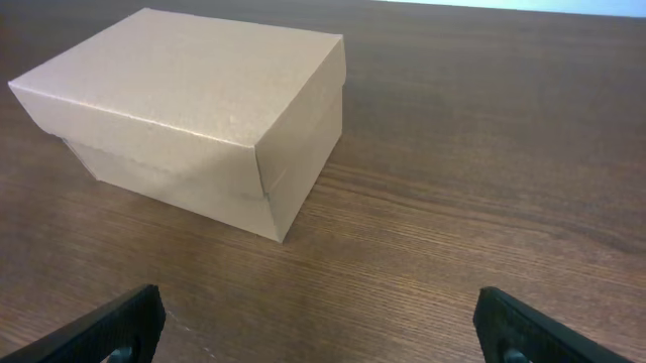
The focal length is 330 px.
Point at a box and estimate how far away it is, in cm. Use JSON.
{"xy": [189, 101], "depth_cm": 20.0}
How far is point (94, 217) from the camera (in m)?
0.27
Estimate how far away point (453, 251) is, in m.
0.23
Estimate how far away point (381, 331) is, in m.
0.20
